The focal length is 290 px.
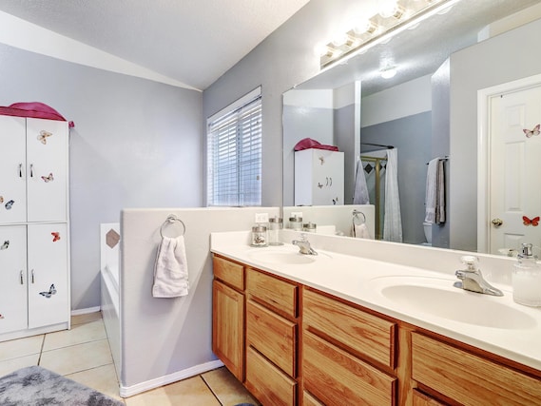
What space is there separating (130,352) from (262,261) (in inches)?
39.1

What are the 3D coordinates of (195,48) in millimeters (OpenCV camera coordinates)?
(-698, -1434, 2660)

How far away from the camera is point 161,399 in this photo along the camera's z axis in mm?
1655

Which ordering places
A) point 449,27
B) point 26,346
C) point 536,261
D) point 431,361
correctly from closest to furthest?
point 431,361 → point 536,261 → point 449,27 → point 26,346

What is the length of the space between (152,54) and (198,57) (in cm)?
47

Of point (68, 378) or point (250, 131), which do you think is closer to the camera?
point (68, 378)

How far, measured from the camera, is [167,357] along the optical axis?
5.91ft

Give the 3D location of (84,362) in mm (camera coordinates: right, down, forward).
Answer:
(-1312, 1123, 1985)

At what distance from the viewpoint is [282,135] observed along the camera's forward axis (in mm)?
2261

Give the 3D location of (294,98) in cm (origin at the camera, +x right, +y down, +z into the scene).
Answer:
(17, -77, 215)

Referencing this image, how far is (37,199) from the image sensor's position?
92.5 inches

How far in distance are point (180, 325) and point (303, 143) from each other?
1488 millimetres

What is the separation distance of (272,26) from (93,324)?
3.01 meters

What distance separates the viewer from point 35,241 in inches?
92.4

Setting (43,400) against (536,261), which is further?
(43,400)

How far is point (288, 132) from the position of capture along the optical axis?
87.1 inches

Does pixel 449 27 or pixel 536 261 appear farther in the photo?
pixel 449 27

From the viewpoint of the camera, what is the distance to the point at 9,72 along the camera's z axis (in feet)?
8.18

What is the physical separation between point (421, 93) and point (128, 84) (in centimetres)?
286

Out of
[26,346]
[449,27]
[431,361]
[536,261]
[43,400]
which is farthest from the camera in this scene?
[26,346]

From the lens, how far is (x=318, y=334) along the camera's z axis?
1119 mm

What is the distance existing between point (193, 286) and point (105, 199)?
1710 millimetres

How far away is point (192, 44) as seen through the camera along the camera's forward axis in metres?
2.60
